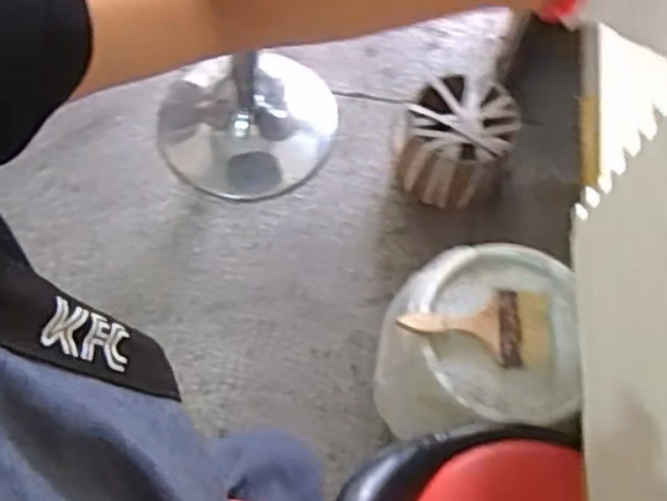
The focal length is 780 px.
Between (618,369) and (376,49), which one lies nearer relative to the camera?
(618,369)

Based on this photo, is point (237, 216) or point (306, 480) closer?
point (306, 480)

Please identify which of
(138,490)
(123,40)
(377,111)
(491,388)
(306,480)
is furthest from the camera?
(377,111)

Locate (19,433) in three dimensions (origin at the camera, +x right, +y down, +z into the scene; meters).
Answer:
(-0.108, 0.063, 0.266)

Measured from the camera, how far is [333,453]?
1355 millimetres

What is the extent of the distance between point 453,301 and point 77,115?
0.95m

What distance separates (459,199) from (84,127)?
77.1 centimetres

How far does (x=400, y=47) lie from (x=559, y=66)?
349 mm

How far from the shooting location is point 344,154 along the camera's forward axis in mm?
1627

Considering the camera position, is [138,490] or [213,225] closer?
[138,490]

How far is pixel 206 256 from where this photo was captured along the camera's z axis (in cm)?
152.7

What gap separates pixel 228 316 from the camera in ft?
4.83

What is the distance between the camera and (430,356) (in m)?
0.98

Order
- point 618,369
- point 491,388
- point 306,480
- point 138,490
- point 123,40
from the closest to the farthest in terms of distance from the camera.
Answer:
point 138,490
point 123,40
point 618,369
point 306,480
point 491,388

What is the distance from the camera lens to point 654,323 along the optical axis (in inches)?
20.47

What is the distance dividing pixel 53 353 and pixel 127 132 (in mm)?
1398

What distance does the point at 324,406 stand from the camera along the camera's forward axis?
140.9cm

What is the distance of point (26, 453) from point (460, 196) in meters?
1.29

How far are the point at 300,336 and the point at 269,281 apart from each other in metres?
0.12

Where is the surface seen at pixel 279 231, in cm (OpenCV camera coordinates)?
(-10.8, -3.8, 155.5)

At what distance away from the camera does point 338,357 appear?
1.46m

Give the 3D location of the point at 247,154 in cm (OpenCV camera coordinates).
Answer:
(-16.7, -18.5, 151.0)

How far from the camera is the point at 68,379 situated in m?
0.28
